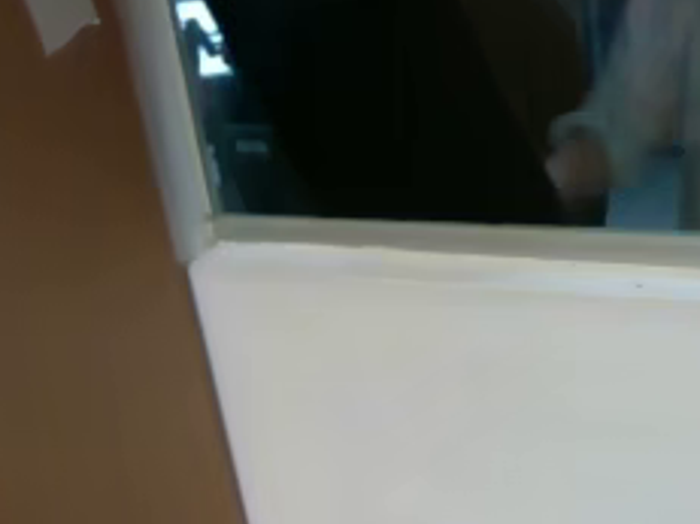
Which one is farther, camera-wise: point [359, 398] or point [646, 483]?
point [359, 398]

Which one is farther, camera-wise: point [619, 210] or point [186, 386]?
point [186, 386]

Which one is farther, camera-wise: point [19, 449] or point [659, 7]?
point [19, 449]

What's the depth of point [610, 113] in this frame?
63.2 centimetres

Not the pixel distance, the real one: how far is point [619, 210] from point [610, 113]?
6.6 centimetres

